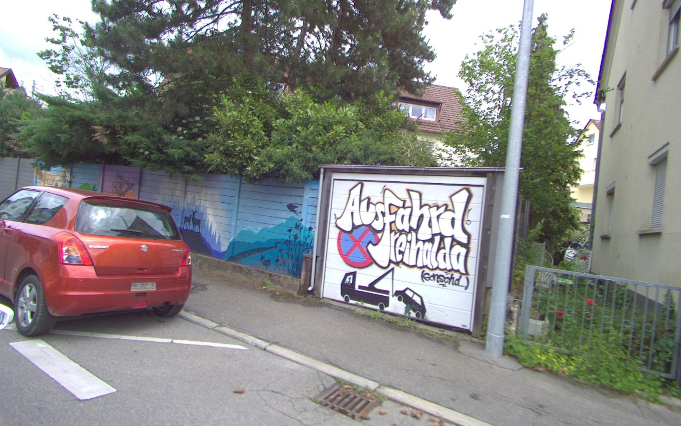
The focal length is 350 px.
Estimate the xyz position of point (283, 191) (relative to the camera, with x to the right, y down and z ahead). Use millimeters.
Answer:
(-1155, -597, 6934)

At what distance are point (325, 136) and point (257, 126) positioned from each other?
4.32 feet

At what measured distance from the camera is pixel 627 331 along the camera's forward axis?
4.71 metres

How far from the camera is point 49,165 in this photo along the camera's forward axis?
9.94 metres

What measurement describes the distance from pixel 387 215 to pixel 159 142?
194 inches

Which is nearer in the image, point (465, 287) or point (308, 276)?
point (465, 287)

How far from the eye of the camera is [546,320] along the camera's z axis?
250 inches

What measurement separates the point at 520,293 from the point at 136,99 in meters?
9.13

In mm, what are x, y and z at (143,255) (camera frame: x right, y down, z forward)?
(-2246, 363, 3965)

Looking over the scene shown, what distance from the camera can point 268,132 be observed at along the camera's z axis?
24.0 ft

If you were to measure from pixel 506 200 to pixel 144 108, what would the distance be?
7.99 meters

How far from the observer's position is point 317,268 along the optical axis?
6.43 metres

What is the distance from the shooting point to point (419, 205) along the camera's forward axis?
18.8ft

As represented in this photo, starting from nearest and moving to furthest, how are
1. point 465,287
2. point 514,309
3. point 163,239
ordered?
point 163,239 < point 514,309 < point 465,287

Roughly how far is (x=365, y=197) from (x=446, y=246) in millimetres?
1619

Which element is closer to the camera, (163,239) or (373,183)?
(163,239)

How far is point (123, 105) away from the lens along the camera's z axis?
8.16m

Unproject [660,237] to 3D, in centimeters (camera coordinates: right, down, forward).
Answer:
(515, 24, 566)

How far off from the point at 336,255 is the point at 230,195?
288 centimetres

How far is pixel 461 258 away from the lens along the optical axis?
5.37m

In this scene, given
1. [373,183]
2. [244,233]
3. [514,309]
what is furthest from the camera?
[244,233]

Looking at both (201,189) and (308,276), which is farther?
(201,189)

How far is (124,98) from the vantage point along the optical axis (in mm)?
8991
